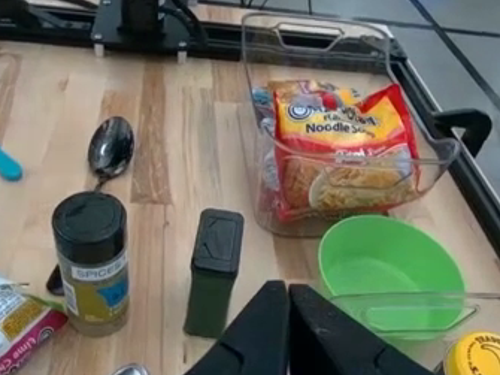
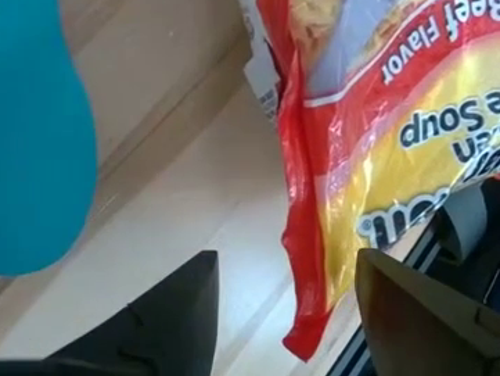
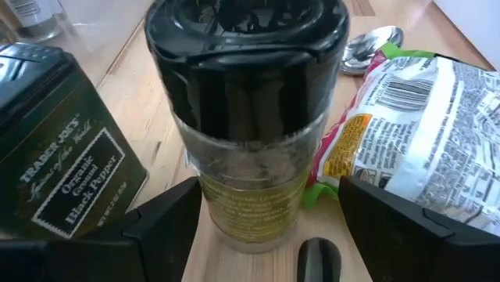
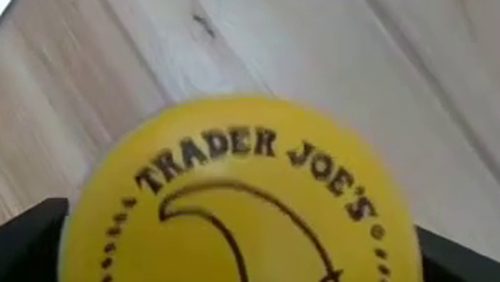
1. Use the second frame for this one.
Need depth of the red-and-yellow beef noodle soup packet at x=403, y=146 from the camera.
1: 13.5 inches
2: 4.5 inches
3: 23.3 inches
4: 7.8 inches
2
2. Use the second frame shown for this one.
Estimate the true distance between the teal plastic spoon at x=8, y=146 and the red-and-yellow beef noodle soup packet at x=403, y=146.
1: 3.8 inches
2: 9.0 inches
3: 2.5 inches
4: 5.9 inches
1
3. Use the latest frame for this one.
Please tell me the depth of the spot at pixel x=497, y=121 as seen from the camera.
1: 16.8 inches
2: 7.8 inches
2
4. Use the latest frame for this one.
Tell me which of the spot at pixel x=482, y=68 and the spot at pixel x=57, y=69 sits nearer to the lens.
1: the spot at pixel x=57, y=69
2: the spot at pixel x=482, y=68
1
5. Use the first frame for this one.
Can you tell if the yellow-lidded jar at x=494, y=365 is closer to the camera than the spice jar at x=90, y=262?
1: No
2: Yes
2
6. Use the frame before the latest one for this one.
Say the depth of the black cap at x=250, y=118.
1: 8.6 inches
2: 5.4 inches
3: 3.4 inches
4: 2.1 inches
4
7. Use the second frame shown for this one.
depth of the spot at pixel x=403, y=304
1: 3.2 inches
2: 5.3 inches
1
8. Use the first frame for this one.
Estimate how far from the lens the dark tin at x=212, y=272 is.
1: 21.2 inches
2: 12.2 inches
2
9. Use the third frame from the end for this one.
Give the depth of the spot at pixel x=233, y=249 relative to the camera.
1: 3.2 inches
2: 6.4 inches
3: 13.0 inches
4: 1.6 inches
2
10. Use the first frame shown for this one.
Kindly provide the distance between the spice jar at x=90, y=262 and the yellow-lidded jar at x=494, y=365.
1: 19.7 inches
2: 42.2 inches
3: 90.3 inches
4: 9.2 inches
4
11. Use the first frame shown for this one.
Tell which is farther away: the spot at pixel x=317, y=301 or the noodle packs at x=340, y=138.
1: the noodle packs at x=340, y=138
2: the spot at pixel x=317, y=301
1
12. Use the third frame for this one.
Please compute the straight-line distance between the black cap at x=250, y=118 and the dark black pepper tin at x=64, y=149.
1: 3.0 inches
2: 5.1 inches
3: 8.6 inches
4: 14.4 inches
1
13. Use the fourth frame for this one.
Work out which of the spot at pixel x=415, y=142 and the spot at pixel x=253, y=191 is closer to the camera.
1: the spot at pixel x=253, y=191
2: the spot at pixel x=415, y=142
1
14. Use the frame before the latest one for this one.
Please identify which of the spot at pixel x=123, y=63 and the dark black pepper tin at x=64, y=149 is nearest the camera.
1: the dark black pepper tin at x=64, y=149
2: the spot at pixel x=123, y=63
1
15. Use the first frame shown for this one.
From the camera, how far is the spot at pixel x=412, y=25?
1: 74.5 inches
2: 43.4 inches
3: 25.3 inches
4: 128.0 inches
4
